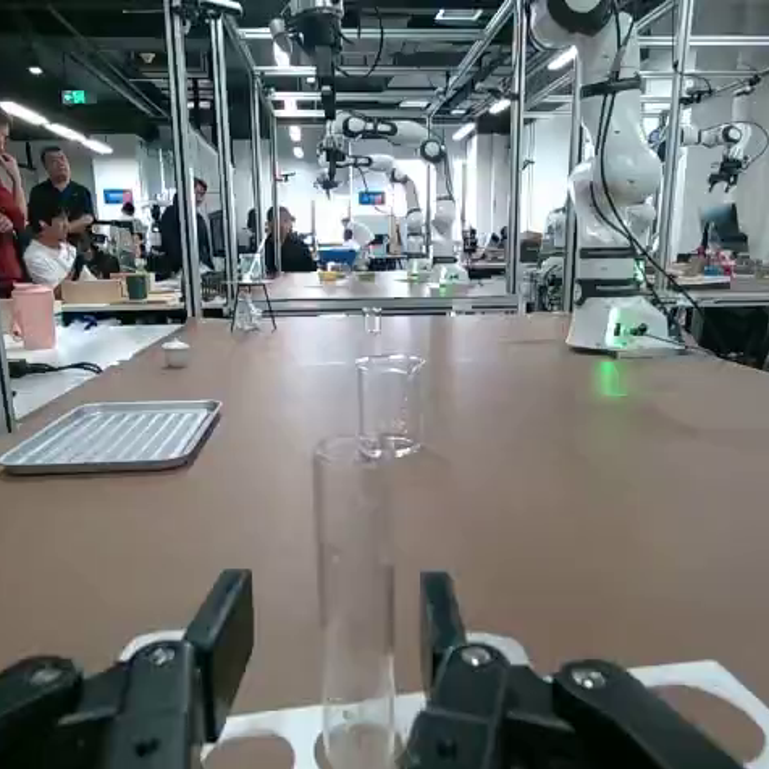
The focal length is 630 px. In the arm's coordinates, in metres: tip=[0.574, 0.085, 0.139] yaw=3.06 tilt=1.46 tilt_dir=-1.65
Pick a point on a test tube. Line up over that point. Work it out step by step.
Test tube: pixel (352, 488)
Going straight down, the gripper lands: below the image
Error right in the image ~ 0.005 m
Error up in the image ~ -0.017 m (measured in the arm's xy plane; from this camera angle, the point appears above the landing spot)
Image right, in the arm's axes = (cos(yaw), sin(yaw)) = (cos(3.06), sin(3.06)) = (-0.997, 0.082)
Image up, in the arm's axes = (-sin(yaw), cos(yaw)) = (-0.082, -0.997)
Move = error right * image right + error up * image up = 0.005 * (-0.997, 0.082) + (-0.017) * (-0.082, -0.997) = (-0.004, 0.017) m
New position = tip + move = (0.574, 0.085) + (-0.004, 0.017) = (0.570, 0.102) m
Length of the move = sqrt((-0.004)**2 + 0.017**2) = 0.017 m
Lined up before moving (within 0.02 m)? 0.017 < 0.02, so yes
